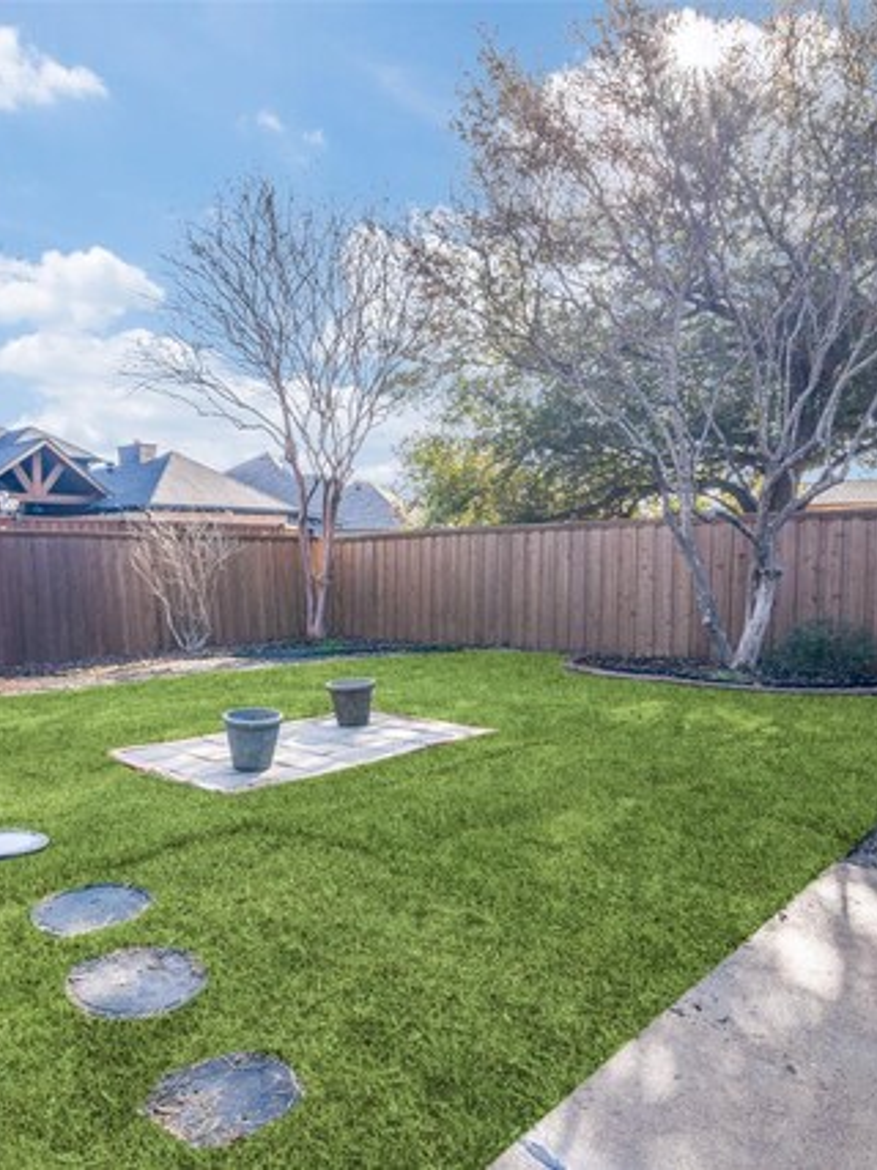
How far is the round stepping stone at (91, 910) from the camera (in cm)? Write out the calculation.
Edges: (31, 923), (150, 895)
Actual span ≈ 36.6 cm
Apparent span = √((150 - 31)² + (923 - 895)²) = 122 px
Focal length ≈ 820 px
Distance = focal length × actual span / apparent span = 820 × 36.6 / 122 = 246.0 cm
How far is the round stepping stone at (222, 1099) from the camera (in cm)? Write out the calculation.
Edges: (153, 1123), (292, 1069)
Actual span ≈ 28.9 cm
Apparent span = √((292 - 153)² + (1123 - 1069)²) = 149 px
Distance = focal length × actual span / apparent span = 820 × 28.9 / 149 = 159.0 cm
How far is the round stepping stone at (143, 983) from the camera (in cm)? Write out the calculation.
Edges: (64, 988), (206, 978)
Actual span ≈ 35.0 cm
Apparent span = √((206 - 64)² + (988 - 978)²) = 142 px
Distance = focal length × actual span / apparent span = 820 × 35.0 / 142 = 202.1 cm
